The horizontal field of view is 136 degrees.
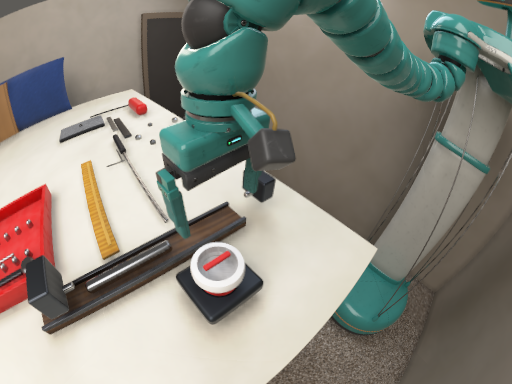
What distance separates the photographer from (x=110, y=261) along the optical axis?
1.238 ft

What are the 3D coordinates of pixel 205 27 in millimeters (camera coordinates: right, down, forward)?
(-35, -113, 115)

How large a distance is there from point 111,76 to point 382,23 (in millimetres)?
2444

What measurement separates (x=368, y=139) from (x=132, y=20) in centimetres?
244.1

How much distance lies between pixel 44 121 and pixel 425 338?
3.209 metres

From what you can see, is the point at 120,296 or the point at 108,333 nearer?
the point at 108,333

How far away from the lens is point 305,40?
1199mm

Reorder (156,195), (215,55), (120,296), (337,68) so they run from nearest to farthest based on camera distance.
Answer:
(215,55) < (120,296) < (156,195) < (337,68)

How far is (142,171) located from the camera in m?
0.686

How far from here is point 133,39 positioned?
5.194ft

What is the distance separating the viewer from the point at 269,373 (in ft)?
0.912

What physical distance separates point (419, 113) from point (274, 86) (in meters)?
1.098

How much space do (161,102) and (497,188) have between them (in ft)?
10.096

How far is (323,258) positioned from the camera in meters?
0.486

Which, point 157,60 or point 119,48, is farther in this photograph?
point 157,60

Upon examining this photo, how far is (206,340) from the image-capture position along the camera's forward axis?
31.7cm

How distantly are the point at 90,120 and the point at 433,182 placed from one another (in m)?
1.841

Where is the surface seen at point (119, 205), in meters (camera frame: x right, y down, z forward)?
(-0.404, 0.040, 0.548)

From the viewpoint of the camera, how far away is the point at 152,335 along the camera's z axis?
0.997 feet

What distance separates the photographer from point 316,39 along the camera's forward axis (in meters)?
1.141

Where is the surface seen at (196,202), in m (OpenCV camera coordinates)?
(-0.169, 0.030, 0.595)

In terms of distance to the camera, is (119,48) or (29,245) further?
(119,48)

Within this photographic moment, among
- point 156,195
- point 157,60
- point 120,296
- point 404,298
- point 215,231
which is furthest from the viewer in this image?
point 157,60
